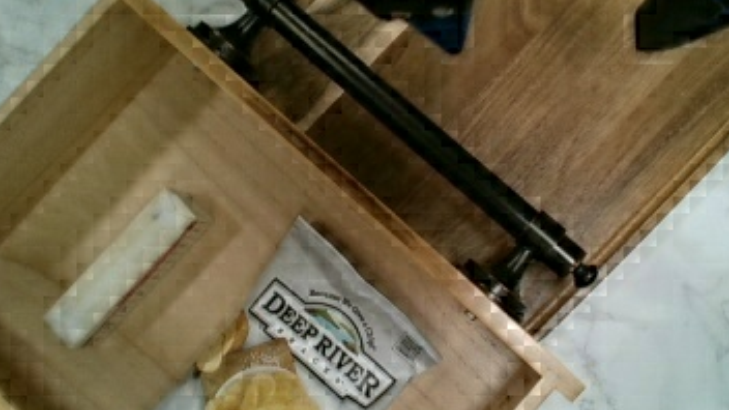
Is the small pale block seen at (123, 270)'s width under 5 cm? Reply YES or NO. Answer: YES.
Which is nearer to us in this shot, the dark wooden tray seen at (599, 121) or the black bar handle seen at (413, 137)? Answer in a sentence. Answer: Of the two, the dark wooden tray seen at (599, 121) and the black bar handle seen at (413, 137), the one nearest the camera is the black bar handle.
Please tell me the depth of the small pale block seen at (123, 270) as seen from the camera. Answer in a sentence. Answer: As far as I can tell, the small pale block seen at (123, 270) is 41.5 cm from the camera.
